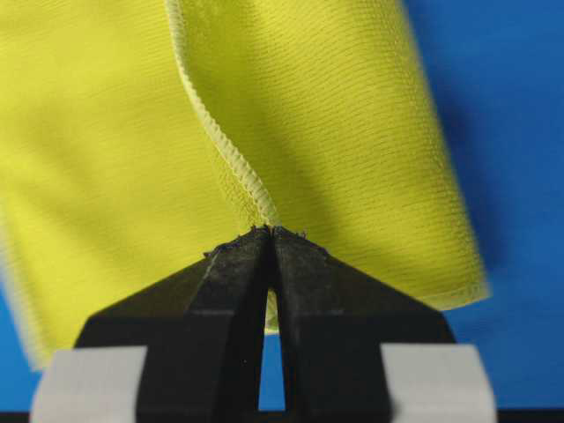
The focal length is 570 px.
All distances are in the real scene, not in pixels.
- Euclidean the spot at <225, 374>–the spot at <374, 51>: 14.4 cm
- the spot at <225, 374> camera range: 8.4 cm
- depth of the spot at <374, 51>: 19.6 cm
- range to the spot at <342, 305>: 9.2 cm
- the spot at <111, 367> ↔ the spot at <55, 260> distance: 16.5 cm
